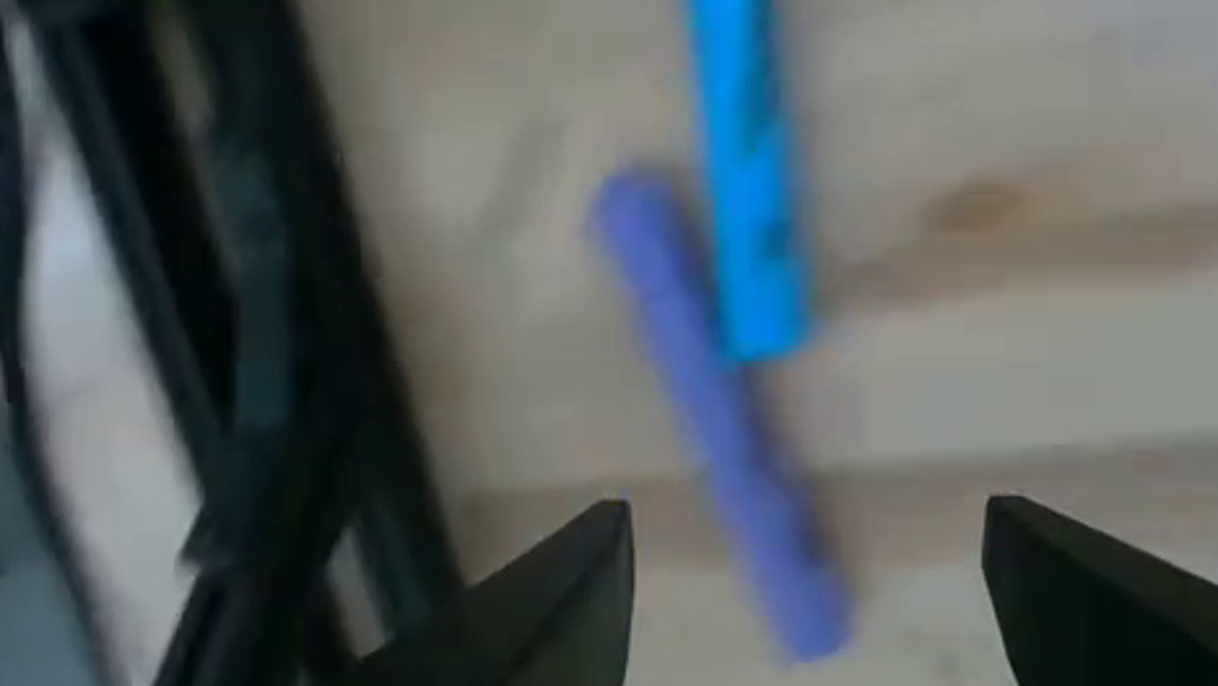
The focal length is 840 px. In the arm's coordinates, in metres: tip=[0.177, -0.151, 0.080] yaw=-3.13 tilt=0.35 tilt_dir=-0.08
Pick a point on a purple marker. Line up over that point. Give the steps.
Purple marker: pixel (720, 424)
Where the gripper would land: (903, 348)
Error right in the image ≈ -0.039 m
Error up in the image ≈ -0.019 m
Image right, in the arm's axes = (cos(yaw), sin(yaw)) = (cos(-3.13), sin(-3.13)) = (-1.000, -0.012)
Image up, in the arm's axes = (-sin(yaw), cos(yaw)) = (0.012, -1.000)
Move = error right · image right + error up · image up = -0.039 · (-1.000, -0.012) + (-0.019) · (0.012, -1.000) = (0.039, 0.019) m
New position = tip + move = (0.177, -0.151) + (0.039, 0.019) = (0.216, -0.132) m
Distance to move = √(0.039² + 0.019²) = 0.043 m
Lined up already (within 0.02 m)? 0.043 ≥ 0.02, so no
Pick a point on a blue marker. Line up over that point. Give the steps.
Blue marker: pixel (746, 126)
Where the gripper would land: (903, 348)
Error right in the image ≈ -0.032 m
Error up in the image ≈ 0.047 m
Image right, in the arm's axes = (cos(yaw), sin(yaw)) = (cos(-3.13), sin(-3.13)) = (-1.000, -0.012)
Image up, in the arm's axes = (-sin(yaw), cos(yaw)) = (0.012, -1.000)
Move = error right · image right + error up · image up = -0.032 · (-1.000, -0.012) + 0.047 · (0.012, -1.000) = (0.033, -0.047) m
New position = tip + move = (0.177, -0.151) + (0.033, -0.047) = (0.210, -0.198) m
Distance to move = √(0.033² + (-0.047)²) = 0.057 m
Lined up already (within 0.02 m)? 0.057 ≥ 0.02, so no
